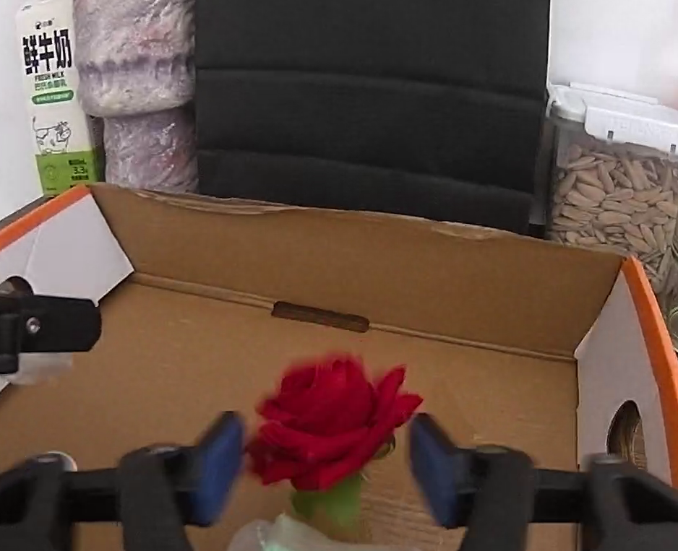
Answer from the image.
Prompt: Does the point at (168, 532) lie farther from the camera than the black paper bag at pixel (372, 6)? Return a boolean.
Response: False

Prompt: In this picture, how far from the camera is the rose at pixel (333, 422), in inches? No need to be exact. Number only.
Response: 6

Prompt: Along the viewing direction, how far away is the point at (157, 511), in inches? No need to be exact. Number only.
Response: 3

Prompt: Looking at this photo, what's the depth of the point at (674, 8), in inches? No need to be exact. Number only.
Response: 13

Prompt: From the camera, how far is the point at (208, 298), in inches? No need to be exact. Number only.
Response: 13

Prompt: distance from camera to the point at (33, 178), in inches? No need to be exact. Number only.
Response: 26

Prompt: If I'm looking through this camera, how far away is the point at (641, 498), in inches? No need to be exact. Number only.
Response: 3

